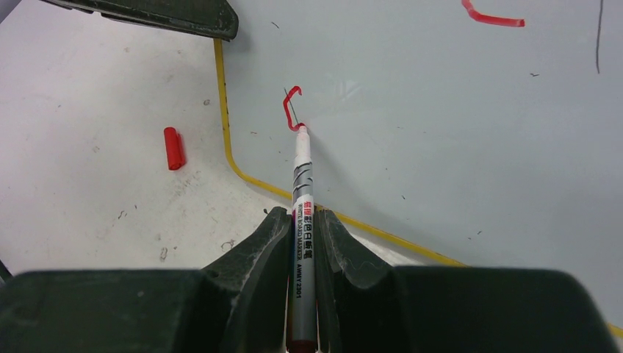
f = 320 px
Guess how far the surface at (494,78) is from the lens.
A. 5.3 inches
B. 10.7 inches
A
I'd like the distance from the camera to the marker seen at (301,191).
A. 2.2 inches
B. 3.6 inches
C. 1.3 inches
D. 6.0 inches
D
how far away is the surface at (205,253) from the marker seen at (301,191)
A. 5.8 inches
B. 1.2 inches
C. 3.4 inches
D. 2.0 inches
A
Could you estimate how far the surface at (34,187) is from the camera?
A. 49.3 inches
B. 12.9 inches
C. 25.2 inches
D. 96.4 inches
B
